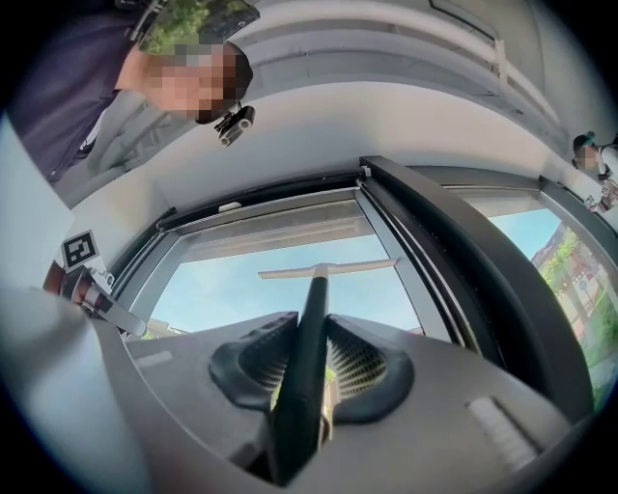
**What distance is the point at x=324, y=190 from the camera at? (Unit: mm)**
Roughly 378 mm.

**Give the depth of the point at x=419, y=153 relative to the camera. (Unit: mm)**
Roughly 404 mm.

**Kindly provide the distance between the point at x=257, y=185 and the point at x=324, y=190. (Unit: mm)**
Roughly 267 mm.

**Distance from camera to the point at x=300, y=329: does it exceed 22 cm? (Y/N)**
N.

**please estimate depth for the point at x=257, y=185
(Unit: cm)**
Roughly 49.2 cm.

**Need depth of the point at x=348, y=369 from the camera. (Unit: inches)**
Roughly 3.0 in.

